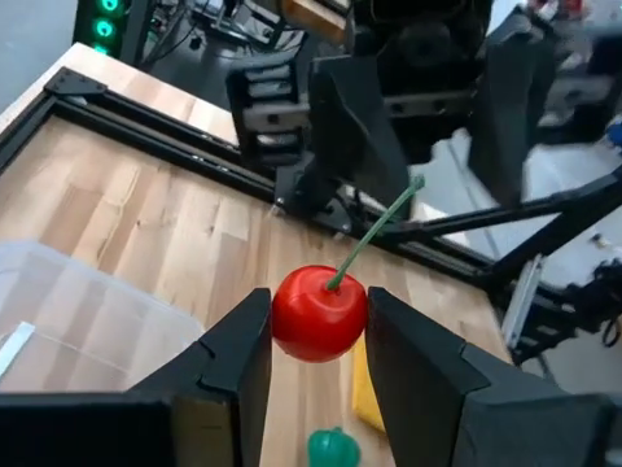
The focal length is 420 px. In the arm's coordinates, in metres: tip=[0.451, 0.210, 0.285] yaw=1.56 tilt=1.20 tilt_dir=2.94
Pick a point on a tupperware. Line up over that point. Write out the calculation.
Tupperware: at (13, 330)
Spot straight below the gripper: (325, 310)
Gap right in the picture ≈ -0.124 m
Gap up in the picture ≈ 0.129 m (measured parallel to the ground, though from here the point appears below the landing spot)
Picture right, in the arm's axes = (cos(yaw), sin(yaw)) = (cos(1.56), sin(1.56)) = (0.011, 1.000)
Picture up, in the arm's axes = (-sin(yaw), cos(yaw)) = (-1.000, 0.011)
Move = gap right * picture right + gap up * picture up = -0.124 * (0.011, 1.000) + 0.129 * (-1.000, 0.011) = (-0.130, -0.123) m
Target = tip + move = (0.451, 0.210) + (-0.130, -0.123) = (0.321, 0.087) m
Distance to move = sqrt((-0.130)^2 + (-0.123)^2) = 0.179 m
Lined up before the move (within 0.02 m)? 0.179 >= 0.02, so no
